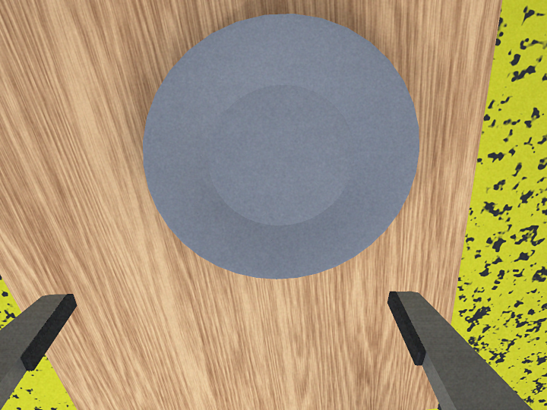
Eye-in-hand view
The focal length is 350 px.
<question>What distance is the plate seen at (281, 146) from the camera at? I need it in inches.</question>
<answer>9.4</answer>
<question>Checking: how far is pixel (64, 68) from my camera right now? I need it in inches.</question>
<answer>8.4</answer>
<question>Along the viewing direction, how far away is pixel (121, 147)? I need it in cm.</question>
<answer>23.7</answer>
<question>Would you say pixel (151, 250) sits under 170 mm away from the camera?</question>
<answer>Nope</answer>
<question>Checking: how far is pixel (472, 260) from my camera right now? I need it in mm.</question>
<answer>298</answer>
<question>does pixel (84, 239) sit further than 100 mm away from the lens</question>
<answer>Yep</answer>
